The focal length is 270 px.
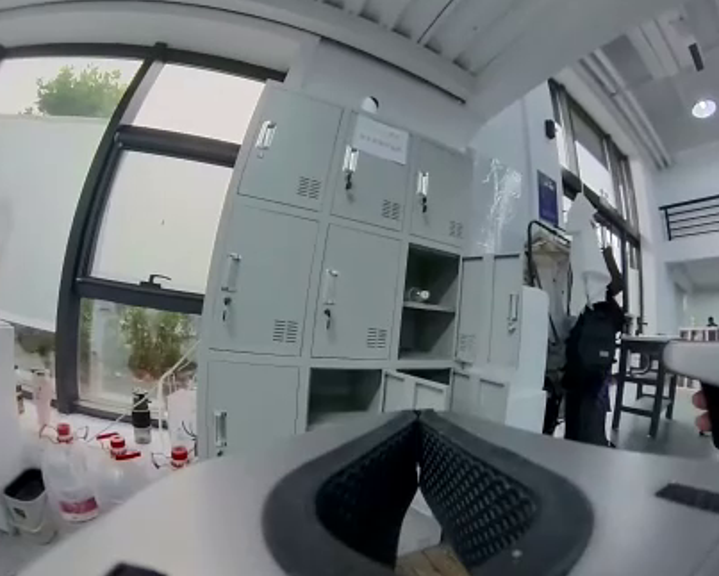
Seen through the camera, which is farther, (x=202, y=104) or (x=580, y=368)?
(x=202, y=104)

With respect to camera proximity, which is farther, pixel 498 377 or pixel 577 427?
pixel 577 427

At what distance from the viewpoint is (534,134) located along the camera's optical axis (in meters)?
1.928

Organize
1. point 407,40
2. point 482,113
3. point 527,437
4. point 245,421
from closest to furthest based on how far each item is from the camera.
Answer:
point 527,437, point 245,421, point 407,40, point 482,113

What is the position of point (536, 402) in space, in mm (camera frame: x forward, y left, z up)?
(1023, -795, -547)

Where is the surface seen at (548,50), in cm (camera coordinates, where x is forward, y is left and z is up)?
(99.1, -102.9, 140.8)

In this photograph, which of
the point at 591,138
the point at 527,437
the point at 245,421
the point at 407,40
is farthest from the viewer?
the point at 591,138

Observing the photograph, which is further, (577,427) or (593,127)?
(593,127)

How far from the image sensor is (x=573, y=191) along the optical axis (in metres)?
2.504

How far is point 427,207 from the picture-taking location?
3.217 ft

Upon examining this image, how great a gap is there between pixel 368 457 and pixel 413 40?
2233mm

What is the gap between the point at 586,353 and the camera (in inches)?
45.47

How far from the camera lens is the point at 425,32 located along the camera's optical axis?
133.7 centimetres

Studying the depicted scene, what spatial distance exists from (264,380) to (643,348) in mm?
2409

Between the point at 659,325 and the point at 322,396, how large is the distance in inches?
225.30

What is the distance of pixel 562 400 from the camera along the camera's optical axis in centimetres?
143.8

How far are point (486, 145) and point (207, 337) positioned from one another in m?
2.057

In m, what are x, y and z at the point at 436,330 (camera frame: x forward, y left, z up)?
(1.194, -0.348, -0.201)

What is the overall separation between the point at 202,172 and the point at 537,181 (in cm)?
246.3

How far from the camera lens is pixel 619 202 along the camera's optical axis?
126.63 inches

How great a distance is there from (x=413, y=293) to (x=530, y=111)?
2410mm

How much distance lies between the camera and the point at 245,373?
29.88 inches

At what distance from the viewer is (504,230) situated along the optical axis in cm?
120.6
